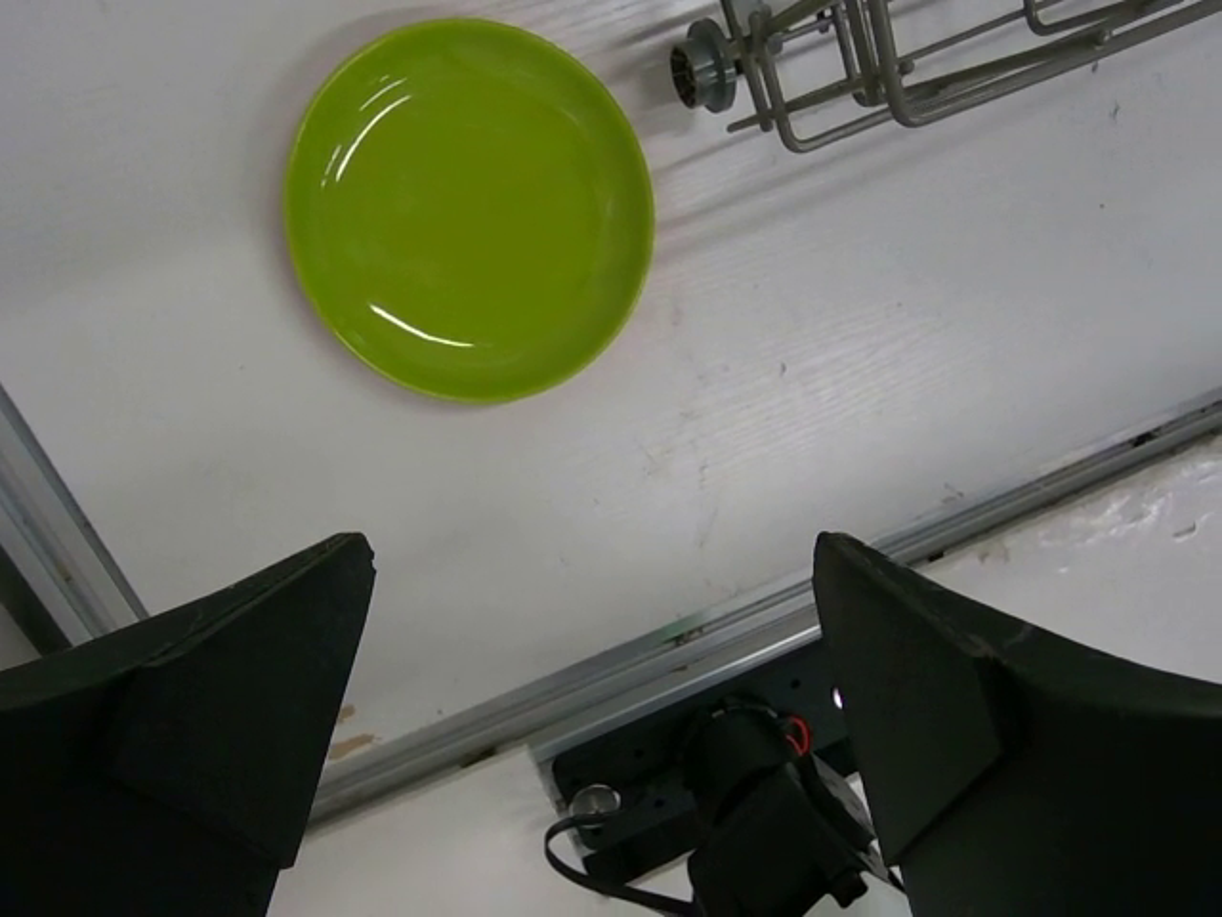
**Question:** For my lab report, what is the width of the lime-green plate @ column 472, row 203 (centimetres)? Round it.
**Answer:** 15 centimetres

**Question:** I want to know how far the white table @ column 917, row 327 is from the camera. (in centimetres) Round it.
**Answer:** 40 centimetres

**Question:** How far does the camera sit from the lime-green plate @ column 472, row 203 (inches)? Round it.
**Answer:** 13 inches

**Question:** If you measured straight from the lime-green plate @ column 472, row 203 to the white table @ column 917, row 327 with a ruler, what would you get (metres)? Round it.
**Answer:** 0.24 metres

